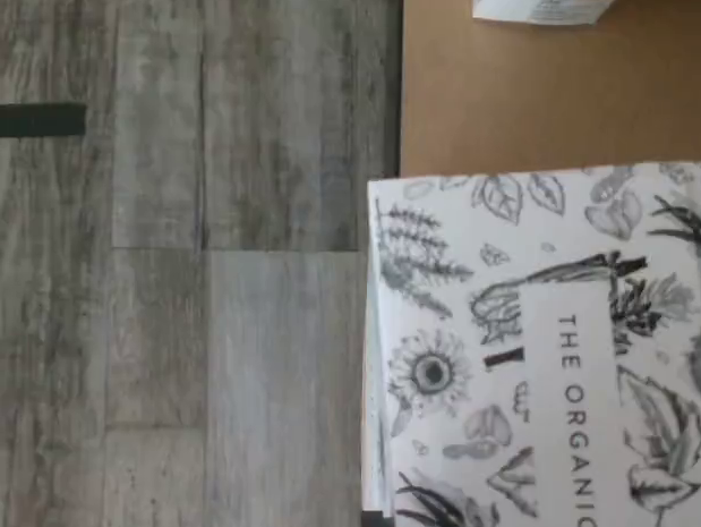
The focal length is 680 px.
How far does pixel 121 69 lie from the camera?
38.9 centimetres

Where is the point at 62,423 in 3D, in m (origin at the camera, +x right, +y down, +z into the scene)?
(-0.154, 0.086, 0.370)

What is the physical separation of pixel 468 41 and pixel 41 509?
32.3cm

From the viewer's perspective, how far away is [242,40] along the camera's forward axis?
393 mm

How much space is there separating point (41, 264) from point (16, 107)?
0.089 m

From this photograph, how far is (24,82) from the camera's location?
0.388 m

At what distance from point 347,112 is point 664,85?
0.165 meters

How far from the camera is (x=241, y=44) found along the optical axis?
39.3 centimetres

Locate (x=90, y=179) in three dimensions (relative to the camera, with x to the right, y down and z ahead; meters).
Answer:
(-0.144, -0.046, 0.383)

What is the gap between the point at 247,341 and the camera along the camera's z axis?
0.378 metres

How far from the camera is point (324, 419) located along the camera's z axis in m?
0.376

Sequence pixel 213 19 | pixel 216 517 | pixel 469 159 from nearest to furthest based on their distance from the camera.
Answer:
pixel 469 159 → pixel 216 517 → pixel 213 19

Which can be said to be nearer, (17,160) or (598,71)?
(598,71)

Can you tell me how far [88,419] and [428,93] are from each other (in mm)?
246

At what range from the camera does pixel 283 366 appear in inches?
14.87

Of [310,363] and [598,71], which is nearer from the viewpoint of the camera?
[598,71]

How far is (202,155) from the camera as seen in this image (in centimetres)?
38.7

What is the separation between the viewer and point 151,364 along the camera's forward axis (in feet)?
1.229

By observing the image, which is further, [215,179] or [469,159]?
[215,179]

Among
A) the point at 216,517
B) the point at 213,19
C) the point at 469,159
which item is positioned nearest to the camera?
the point at 469,159

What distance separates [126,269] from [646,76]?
0.282 m

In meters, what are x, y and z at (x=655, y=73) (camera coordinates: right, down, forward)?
(0.142, -0.088, 0.319)
